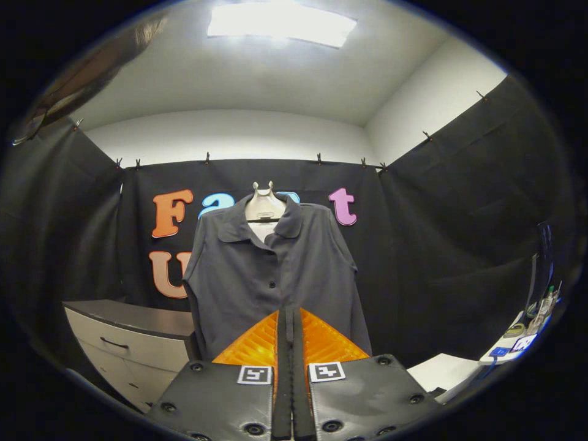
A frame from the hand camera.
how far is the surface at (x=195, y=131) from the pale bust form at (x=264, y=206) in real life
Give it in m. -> About 2.058m.
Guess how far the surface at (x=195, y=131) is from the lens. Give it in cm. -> About 194.2cm.
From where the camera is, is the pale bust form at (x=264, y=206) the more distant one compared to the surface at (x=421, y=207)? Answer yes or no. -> No.
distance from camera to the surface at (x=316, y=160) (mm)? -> About 1519mm.
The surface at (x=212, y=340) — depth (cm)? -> About 40.4cm.
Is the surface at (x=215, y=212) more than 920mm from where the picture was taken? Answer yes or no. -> No.
